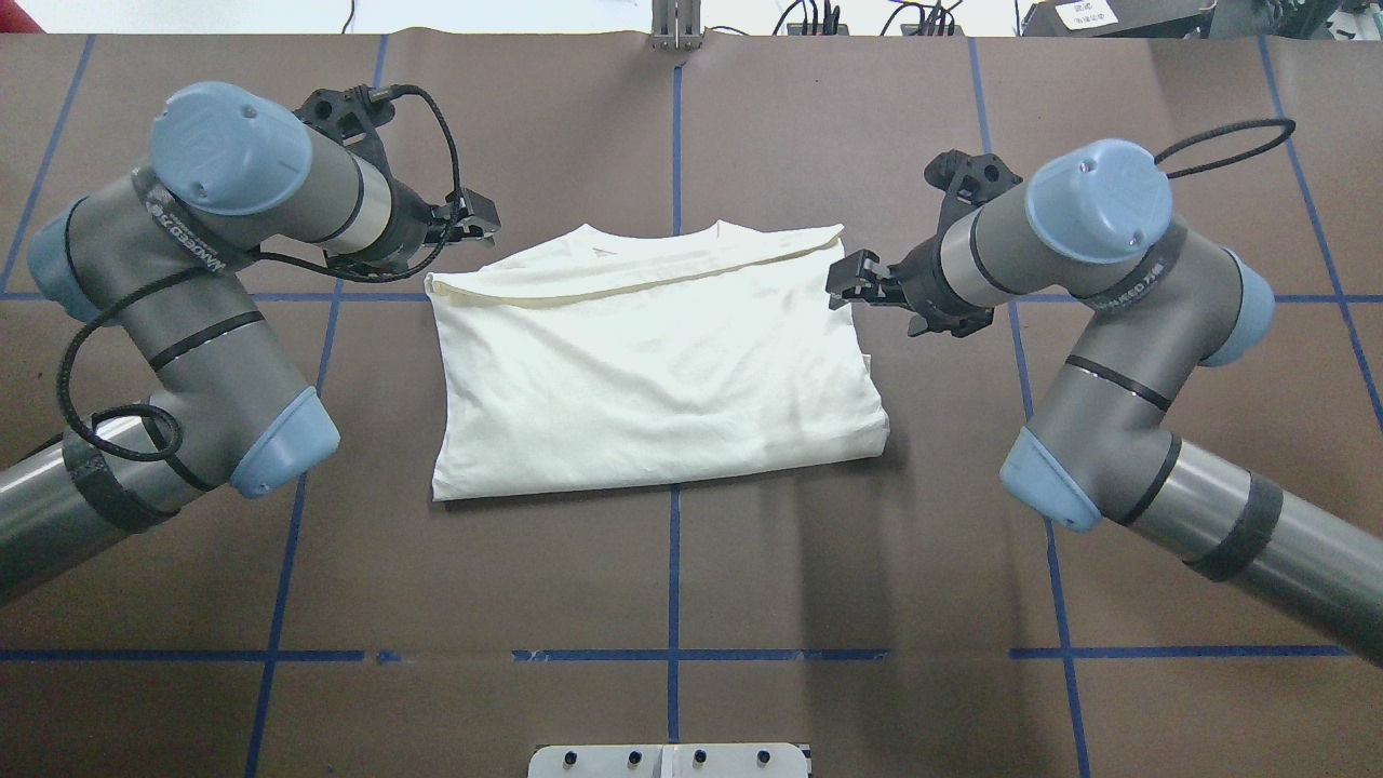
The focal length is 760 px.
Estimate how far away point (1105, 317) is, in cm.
53.7
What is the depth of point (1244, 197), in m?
0.96
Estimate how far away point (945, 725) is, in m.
0.73
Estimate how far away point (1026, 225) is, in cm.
50.5
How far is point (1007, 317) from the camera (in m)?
0.89
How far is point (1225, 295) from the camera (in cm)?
50.5
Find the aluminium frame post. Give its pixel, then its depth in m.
(675, 24), 0.991 m
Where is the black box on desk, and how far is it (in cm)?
(1044, 18), 111.8 cm
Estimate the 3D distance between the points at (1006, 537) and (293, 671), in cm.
73.7
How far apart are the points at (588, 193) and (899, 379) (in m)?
0.44
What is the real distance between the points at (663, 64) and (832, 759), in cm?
86.6
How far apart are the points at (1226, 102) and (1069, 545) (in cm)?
66.8
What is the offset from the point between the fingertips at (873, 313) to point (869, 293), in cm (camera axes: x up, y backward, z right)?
1.2, 7.3, -2.1
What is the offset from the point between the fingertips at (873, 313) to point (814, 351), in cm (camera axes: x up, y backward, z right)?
-3.5, -7.3, -4.9
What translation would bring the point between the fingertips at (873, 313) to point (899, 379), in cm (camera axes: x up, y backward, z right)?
-6.7, -8.6, 5.0
